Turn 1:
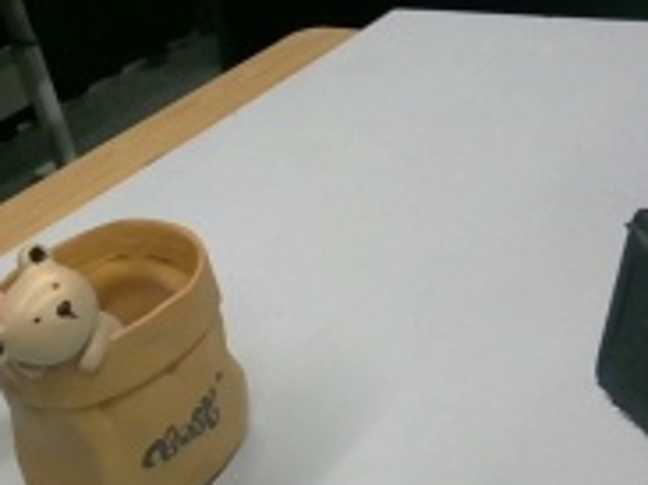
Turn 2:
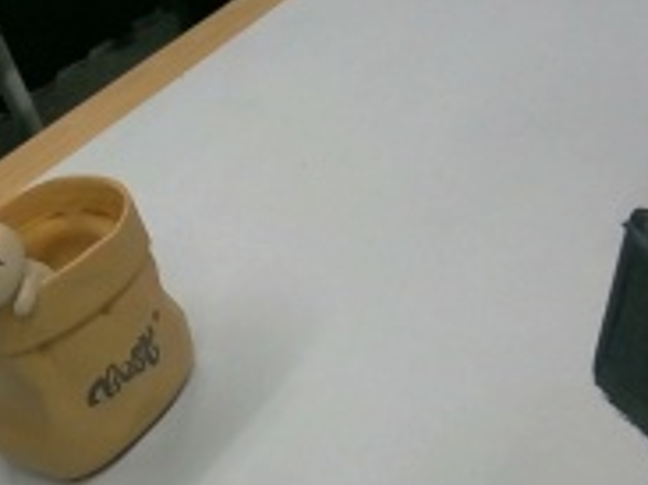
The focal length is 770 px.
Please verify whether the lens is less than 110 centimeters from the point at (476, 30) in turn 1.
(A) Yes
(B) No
A
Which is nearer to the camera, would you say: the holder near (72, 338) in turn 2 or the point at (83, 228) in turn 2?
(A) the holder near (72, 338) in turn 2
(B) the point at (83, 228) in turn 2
A
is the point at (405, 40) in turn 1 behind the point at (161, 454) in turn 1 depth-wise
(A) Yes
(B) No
A
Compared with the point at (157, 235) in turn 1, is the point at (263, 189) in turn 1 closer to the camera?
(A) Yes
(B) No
B
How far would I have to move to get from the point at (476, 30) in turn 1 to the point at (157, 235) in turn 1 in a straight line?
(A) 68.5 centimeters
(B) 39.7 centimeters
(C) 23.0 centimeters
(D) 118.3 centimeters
B
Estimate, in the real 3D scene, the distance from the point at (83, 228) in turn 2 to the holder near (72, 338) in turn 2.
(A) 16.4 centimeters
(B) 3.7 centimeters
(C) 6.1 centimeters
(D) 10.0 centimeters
C
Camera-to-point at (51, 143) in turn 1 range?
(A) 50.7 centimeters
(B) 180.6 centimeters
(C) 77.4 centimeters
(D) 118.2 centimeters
B
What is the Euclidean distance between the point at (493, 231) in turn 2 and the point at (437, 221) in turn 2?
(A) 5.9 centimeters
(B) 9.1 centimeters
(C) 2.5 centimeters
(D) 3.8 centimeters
C
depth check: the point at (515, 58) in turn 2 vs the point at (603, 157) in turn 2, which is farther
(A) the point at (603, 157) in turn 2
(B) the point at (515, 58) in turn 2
B
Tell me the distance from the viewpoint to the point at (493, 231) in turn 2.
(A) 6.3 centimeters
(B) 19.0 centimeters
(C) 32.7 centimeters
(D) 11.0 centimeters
C
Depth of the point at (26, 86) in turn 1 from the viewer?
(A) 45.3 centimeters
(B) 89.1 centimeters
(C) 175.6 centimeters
C
